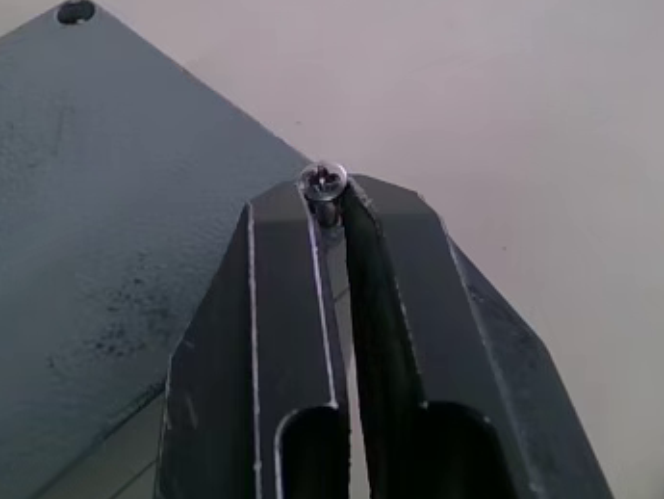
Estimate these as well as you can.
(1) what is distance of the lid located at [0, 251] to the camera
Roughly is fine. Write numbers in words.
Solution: four inches
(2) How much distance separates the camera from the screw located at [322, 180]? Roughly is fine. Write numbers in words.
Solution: four inches
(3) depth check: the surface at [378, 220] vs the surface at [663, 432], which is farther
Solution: the surface at [663, 432]
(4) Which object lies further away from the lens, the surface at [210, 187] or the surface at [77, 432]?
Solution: the surface at [210, 187]
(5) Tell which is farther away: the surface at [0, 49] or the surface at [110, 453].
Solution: the surface at [0, 49]
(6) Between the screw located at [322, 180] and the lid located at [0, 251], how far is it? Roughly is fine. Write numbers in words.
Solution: two inches
